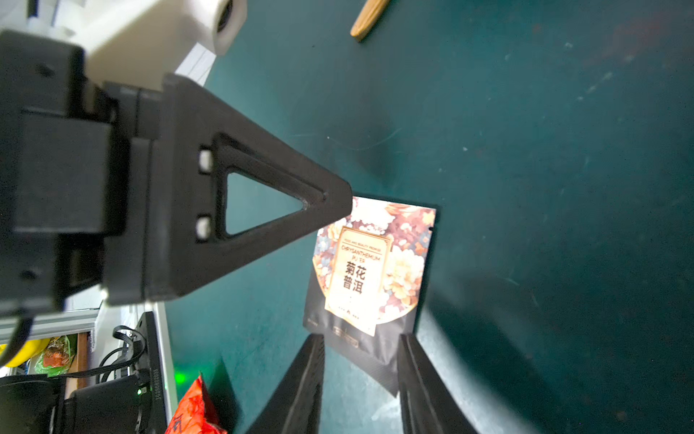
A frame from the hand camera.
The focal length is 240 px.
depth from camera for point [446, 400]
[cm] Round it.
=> 6 cm from the camera.
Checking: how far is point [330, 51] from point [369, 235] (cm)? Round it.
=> About 16 cm, straight-line.
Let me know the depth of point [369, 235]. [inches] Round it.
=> 6 in or so.
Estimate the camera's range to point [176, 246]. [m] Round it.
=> Estimated at 0.07 m.
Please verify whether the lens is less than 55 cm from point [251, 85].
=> yep
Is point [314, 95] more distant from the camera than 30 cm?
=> nope
